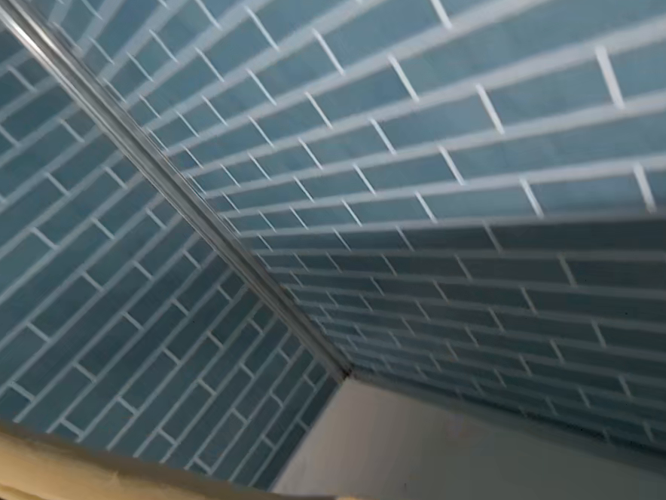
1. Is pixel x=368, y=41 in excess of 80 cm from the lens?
no
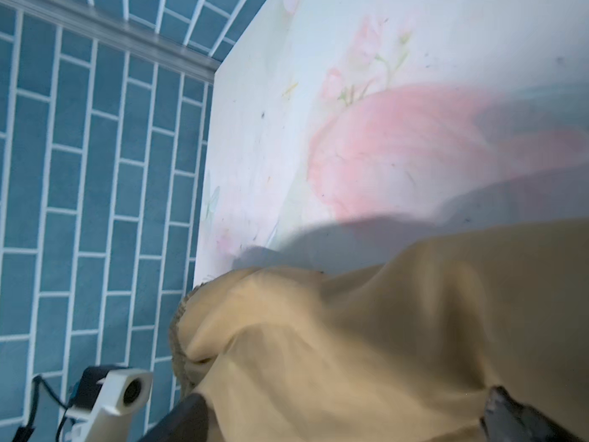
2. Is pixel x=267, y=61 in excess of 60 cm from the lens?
no
